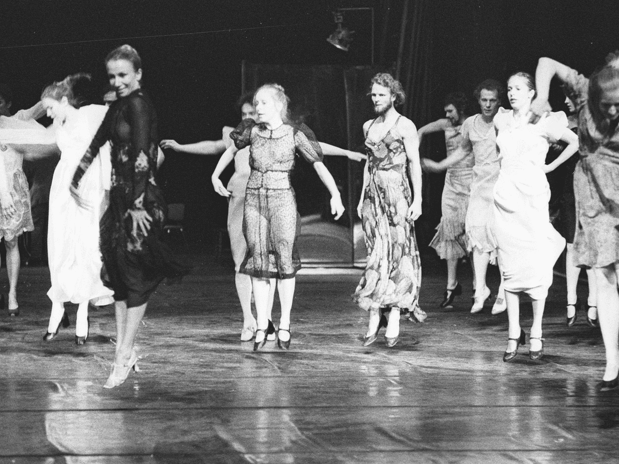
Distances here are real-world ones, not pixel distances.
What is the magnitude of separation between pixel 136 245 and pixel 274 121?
2469 mm

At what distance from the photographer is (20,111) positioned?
1466 cm

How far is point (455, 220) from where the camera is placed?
15873mm

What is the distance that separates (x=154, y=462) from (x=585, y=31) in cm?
1217

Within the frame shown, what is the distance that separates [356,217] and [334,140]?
3.73 feet

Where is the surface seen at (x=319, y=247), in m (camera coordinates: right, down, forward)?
(0.10, 0.16, 22.01)

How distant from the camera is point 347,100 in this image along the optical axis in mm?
21222

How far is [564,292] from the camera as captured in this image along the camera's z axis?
58.5ft

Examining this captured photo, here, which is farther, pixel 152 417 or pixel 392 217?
pixel 392 217

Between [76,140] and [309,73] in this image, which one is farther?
[309,73]

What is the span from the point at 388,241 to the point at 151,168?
3486mm

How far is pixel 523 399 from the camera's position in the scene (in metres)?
8.76

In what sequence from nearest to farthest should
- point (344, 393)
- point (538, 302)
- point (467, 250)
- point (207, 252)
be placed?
point (344, 393) → point (538, 302) → point (467, 250) → point (207, 252)

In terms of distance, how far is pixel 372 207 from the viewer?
12.1m

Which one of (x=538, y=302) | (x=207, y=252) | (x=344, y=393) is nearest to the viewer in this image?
(x=344, y=393)

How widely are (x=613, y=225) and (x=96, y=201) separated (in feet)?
12.8

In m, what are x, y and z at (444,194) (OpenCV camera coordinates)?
(1.04, -0.29, 16.04)

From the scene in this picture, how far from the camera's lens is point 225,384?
939 cm

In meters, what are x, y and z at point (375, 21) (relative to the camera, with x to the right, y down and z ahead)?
(0.80, -2.58, 25.44)

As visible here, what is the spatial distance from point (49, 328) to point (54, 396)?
11.1 feet

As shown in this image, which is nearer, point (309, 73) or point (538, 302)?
point (538, 302)

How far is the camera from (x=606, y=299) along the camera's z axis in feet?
29.8

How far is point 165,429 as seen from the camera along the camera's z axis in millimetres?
7618
